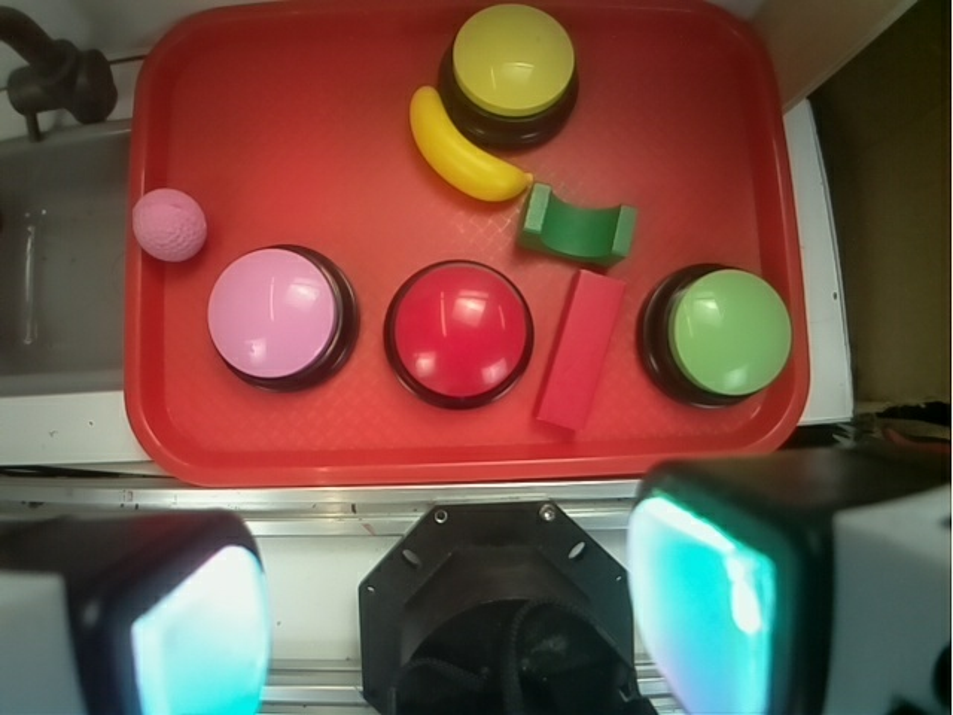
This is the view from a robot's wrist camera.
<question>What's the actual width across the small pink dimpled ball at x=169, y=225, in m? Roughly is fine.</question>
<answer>Just about 0.04 meters.</answer>
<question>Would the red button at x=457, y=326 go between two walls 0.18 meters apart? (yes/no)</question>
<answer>yes</answer>
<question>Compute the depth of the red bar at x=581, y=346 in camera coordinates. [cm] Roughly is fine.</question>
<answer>Around 29 centimeters.</answer>
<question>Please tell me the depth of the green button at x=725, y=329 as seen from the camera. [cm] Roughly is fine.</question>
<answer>I'd say 26 centimeters.</answer>
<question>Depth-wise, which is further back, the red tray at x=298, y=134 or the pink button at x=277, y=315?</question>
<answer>The red tray, I'd say.</answer>
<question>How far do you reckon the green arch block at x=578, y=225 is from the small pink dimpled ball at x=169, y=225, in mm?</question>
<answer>It's about 234 millimeters.</answer>
